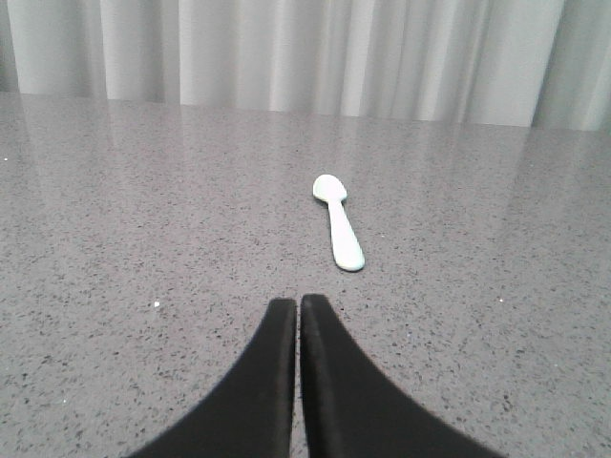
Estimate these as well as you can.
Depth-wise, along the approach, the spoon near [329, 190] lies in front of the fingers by 13 in.
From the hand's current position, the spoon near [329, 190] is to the right.
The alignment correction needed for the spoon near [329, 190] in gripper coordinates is 2 in to the right and 3 in down.
